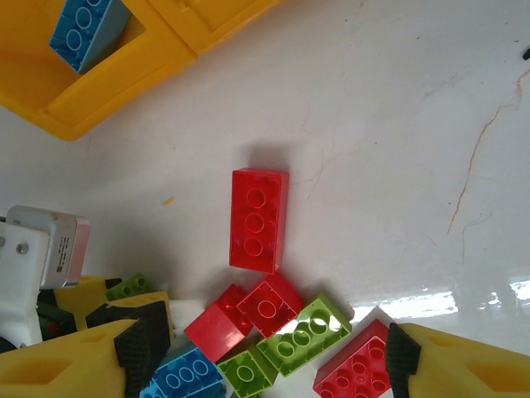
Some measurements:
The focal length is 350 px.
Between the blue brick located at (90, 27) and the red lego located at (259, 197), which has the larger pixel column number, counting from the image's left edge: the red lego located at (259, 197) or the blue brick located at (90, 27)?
the red lego
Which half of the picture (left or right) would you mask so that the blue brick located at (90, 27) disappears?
left
